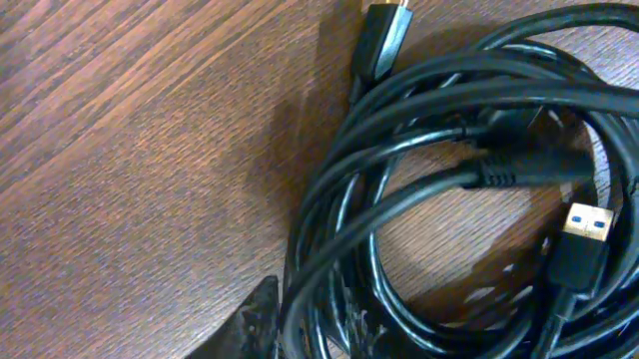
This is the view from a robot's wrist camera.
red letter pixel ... Not found.
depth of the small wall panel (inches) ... Can't see any small wall panel.
